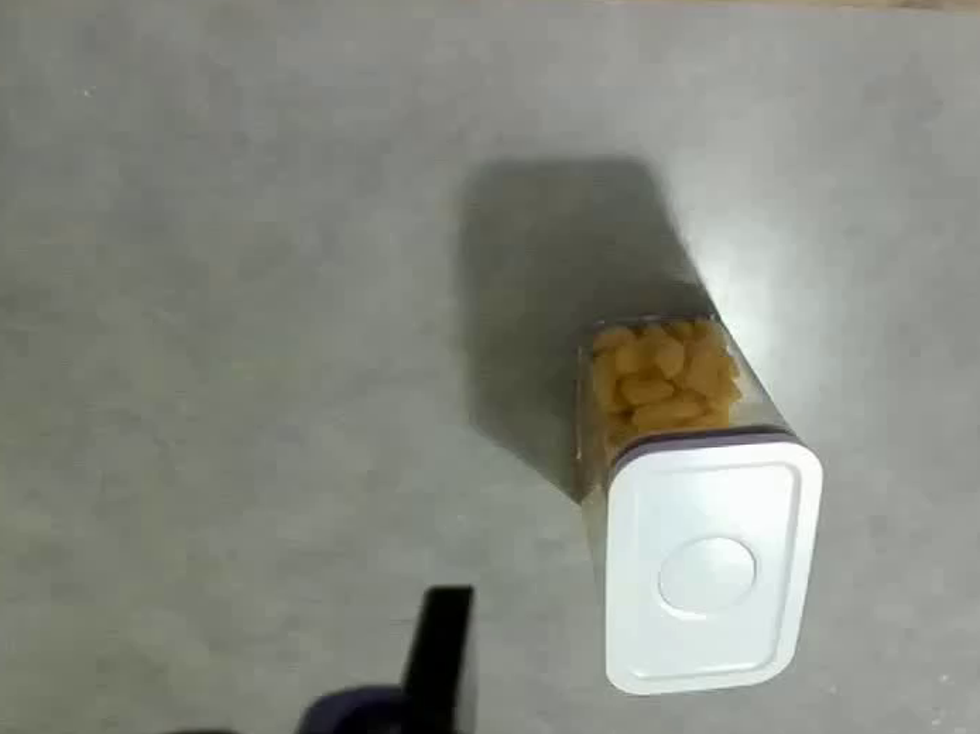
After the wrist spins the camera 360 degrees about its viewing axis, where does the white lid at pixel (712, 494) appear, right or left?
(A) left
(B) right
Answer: (B) right
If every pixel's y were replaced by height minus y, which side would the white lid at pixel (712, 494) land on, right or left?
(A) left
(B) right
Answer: (B) right
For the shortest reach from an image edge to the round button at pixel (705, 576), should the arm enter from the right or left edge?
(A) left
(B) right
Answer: (B) right
